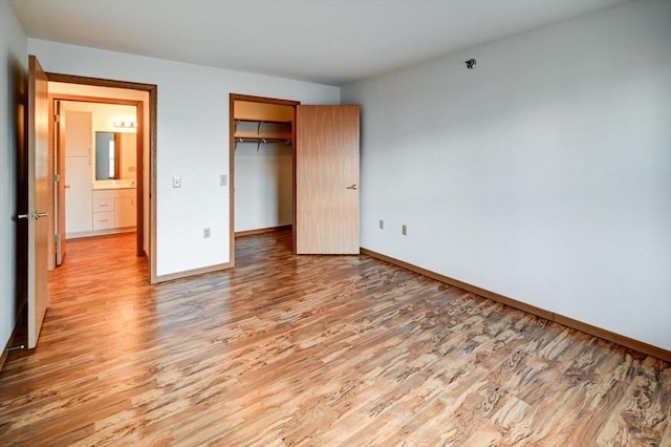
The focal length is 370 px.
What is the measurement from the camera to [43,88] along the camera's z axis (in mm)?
2898

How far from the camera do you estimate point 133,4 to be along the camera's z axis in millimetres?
2580

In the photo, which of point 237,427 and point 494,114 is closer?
point 237,427

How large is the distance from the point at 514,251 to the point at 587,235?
0.62 metres

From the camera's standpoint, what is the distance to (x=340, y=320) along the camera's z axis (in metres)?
3.01

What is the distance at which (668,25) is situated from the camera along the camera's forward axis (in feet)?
7.66

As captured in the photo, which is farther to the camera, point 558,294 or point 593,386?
point 558,294

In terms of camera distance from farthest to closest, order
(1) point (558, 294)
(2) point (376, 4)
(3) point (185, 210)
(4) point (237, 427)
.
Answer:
(3) point (185, 210) → (1) point (558, 294) → (2) point (376, 4) → (4) point (237, 427)

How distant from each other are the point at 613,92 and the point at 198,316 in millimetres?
3557

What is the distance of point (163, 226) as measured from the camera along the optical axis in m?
4.02

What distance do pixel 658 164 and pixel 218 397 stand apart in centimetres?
307

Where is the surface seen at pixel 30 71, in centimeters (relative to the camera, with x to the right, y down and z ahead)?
(-200, -100, 245)

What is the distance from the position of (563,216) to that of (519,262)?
0.56 m

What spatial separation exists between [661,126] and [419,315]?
6.91 ft

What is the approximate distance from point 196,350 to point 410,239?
108 inches

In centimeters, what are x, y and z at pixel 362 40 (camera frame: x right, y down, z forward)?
(24, -163, 331)

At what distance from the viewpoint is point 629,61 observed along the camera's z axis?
8.25 feet

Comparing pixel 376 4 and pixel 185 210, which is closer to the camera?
pixel 376 4

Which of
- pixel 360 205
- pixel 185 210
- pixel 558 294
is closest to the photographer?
pixel 558 294

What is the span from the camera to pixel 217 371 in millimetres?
2268

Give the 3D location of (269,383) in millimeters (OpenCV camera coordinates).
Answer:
(-379, 925, 2152)

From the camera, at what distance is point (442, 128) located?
394cm

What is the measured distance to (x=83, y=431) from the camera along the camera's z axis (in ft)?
5.73
